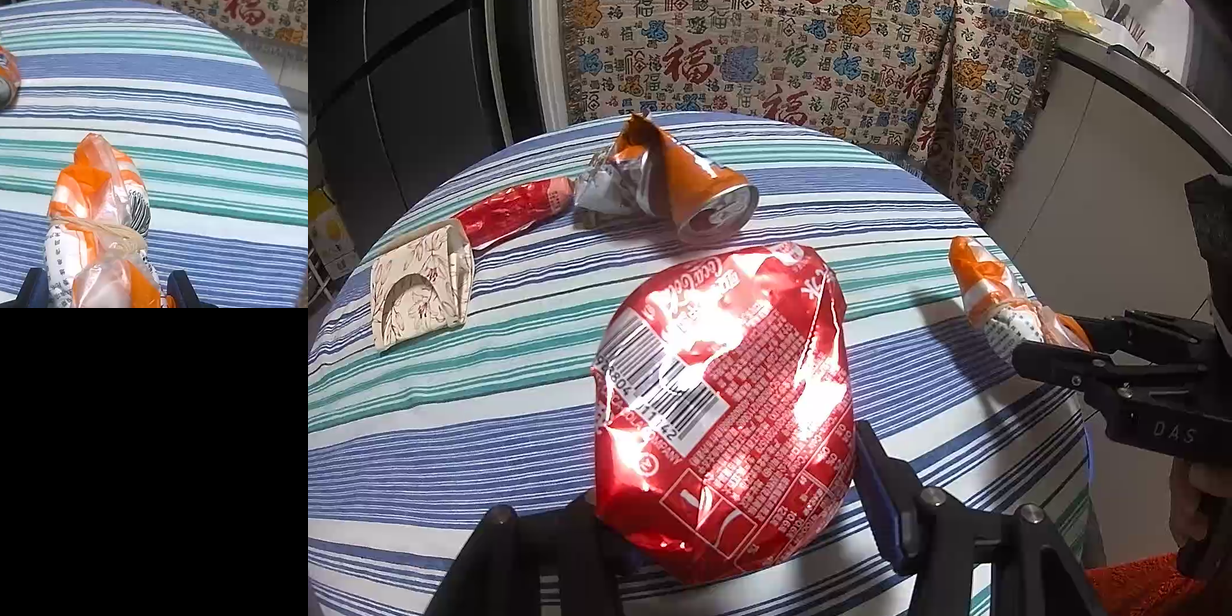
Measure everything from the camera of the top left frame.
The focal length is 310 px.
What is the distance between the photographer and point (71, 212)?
10.6 cm

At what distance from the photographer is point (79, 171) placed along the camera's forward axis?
118mm

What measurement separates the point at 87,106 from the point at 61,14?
9.60 inches

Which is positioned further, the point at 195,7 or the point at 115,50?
the point at 195,7

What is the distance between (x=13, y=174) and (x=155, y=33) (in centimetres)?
23.9

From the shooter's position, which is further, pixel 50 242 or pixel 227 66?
pixel 227 66

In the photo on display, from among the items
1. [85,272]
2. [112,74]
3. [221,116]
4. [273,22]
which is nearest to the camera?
[85,272]

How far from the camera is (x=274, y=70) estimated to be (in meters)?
0.911

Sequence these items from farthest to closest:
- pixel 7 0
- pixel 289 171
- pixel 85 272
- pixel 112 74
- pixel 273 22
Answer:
pixel 7 0, pixel 273 22, pixel 112 74, pixel 289 171, pixel 85 272

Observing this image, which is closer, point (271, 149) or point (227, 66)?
point (271, 149)

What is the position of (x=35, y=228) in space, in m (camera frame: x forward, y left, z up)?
(0.162, 0.067, -0.042)

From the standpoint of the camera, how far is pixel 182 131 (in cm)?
22.2

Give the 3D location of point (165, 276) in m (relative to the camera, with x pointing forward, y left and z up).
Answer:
(0.144, -0.007, -0.060)

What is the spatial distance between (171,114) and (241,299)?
0.144 metres

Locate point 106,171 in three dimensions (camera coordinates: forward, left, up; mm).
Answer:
(118, 18, -7)

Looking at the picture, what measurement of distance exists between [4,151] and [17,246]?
8.3 centimetres

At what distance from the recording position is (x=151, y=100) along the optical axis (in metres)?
0.247

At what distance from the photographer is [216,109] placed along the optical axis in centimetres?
24.1

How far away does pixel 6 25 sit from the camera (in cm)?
39.4

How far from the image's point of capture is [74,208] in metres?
0.107

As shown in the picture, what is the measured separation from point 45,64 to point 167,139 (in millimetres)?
167

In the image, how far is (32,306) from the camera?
0.266ft

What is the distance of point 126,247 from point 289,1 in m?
0.859
